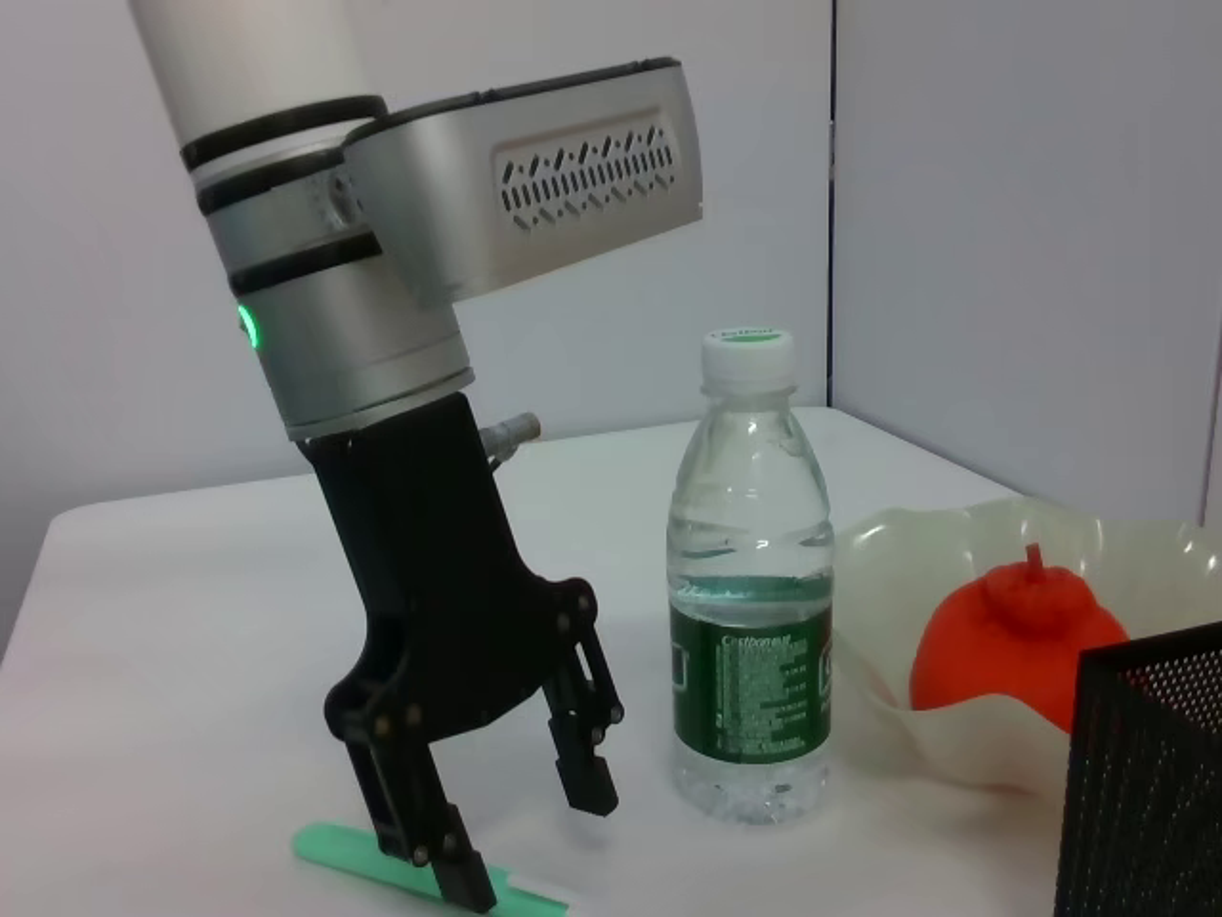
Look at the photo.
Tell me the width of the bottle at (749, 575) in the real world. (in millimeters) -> 58
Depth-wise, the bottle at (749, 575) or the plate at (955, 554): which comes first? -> bottle
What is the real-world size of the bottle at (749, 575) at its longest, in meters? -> 0.177
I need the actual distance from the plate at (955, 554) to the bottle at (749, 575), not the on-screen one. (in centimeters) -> 20.1
